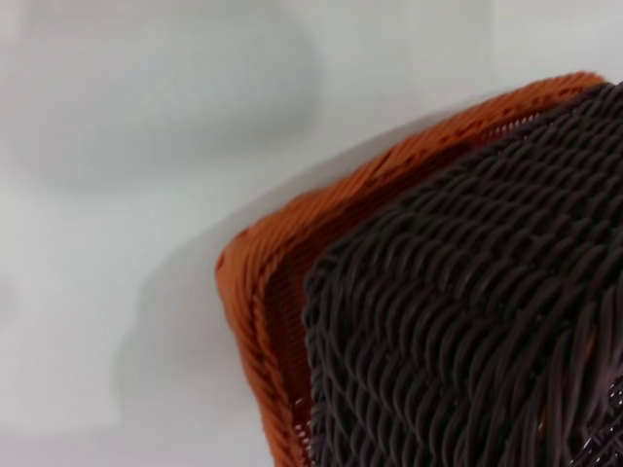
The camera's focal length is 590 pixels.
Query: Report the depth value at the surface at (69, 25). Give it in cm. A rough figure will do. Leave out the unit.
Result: 27
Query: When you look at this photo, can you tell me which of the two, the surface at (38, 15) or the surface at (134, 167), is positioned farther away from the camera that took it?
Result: surface at (134, 167)
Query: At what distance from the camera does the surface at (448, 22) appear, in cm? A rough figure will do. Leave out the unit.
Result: 40
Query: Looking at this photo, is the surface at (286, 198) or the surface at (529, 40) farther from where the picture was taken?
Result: surface at (529, 40)
